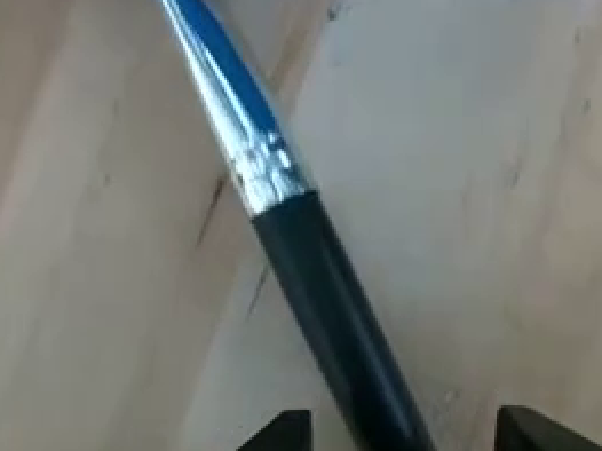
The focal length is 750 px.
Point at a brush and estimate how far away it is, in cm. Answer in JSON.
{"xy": [307, 259], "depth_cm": 11.4}
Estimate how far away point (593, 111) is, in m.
0.119
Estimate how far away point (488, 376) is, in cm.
11.7
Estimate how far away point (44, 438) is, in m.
0.123
